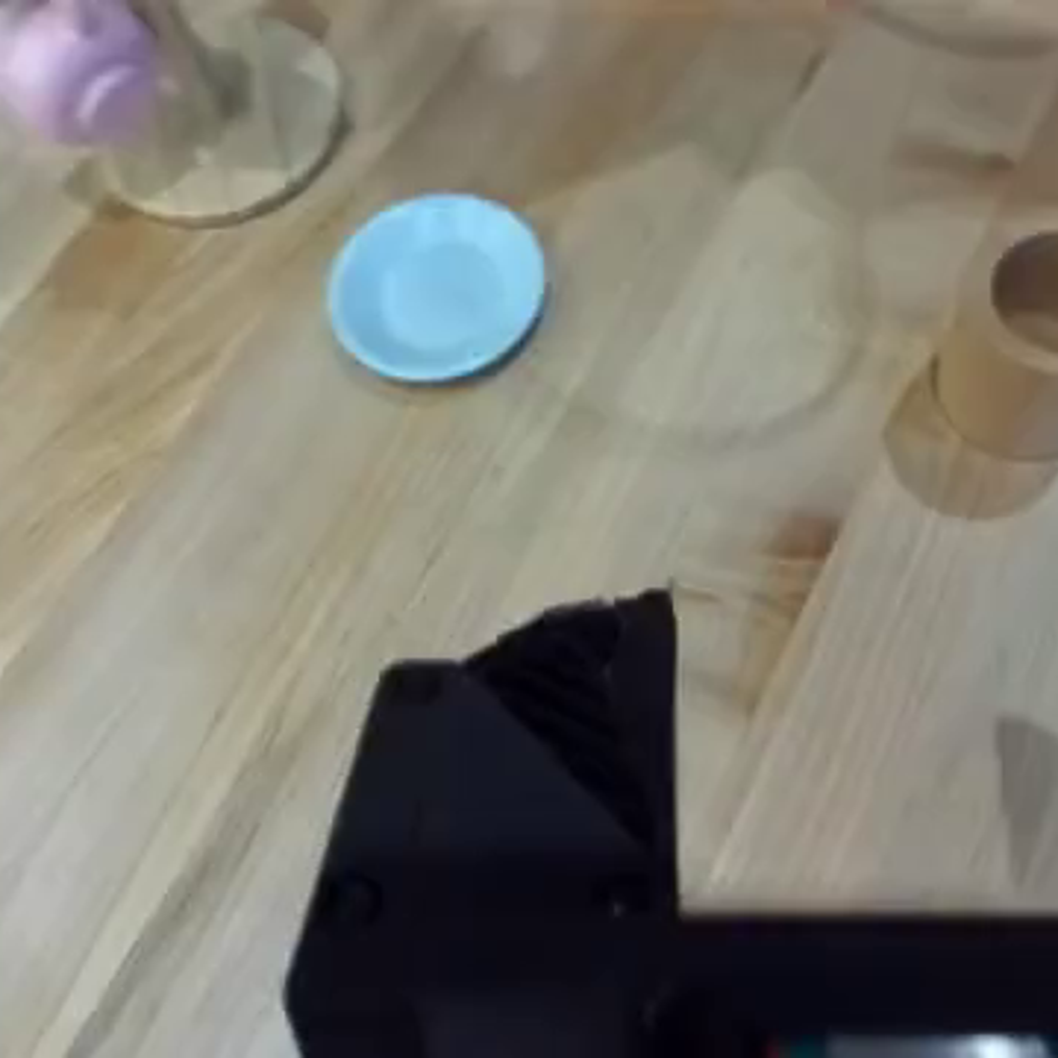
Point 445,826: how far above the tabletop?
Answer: Approx. 237 mm.
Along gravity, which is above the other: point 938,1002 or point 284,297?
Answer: Point 938,1002.
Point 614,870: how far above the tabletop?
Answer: Approx. 240 mm.
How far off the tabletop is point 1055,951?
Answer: Approx. 255 mm.
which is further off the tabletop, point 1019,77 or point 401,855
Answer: Point 401,855.
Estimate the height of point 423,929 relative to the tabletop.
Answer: Approx. 245 mm.
